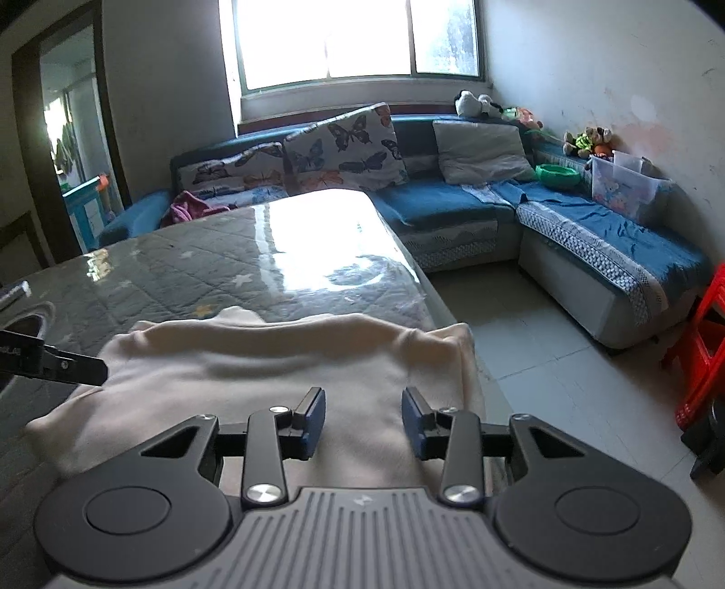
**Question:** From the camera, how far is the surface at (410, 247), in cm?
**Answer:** Roughly 144.1 centimeters.

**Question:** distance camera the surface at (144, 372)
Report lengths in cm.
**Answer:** I'd estimate 20.0 centimeters.

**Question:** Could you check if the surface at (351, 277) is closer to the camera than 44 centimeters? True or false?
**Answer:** True.

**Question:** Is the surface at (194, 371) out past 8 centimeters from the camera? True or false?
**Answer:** True.

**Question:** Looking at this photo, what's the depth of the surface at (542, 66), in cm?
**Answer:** Maybe 165.2 centimeters.

